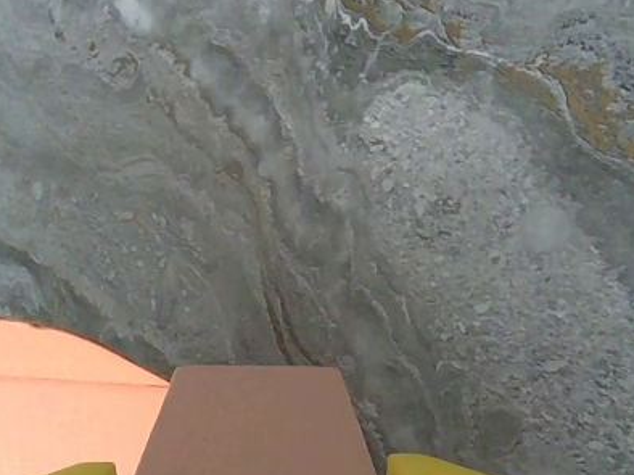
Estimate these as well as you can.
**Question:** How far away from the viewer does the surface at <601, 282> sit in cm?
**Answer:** 15.8

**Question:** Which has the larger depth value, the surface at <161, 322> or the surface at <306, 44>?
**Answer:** surface at <161, 322>

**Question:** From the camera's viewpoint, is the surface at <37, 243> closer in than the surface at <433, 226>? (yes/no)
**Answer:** no

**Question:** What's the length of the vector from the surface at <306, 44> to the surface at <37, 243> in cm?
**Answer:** 19.6

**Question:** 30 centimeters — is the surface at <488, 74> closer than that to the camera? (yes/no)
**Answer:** yes

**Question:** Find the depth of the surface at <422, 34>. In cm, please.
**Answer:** 18.8

